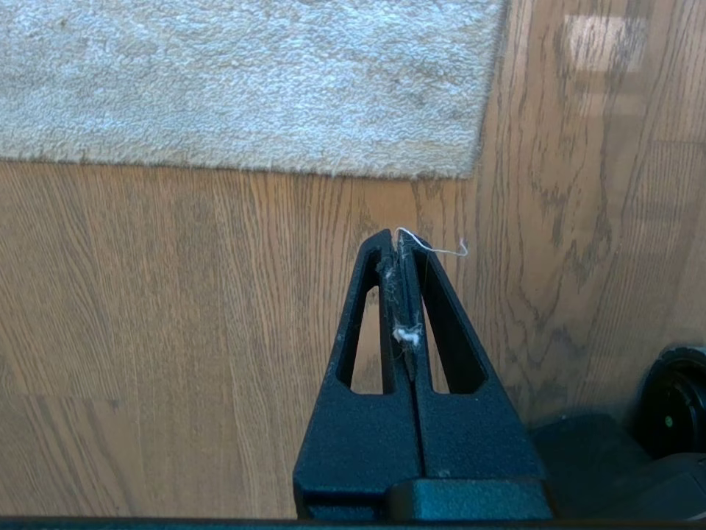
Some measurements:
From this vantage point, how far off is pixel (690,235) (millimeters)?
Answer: ~446 millimeters.
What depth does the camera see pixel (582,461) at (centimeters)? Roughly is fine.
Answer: ~44 centimeters.
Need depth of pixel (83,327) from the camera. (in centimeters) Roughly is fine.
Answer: ~52 centimeters.
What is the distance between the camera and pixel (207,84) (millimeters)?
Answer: ~393 millimeters.
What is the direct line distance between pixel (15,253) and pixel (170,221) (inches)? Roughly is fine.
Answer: ~7 inches.
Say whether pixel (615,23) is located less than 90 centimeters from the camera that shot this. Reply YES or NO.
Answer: YES.
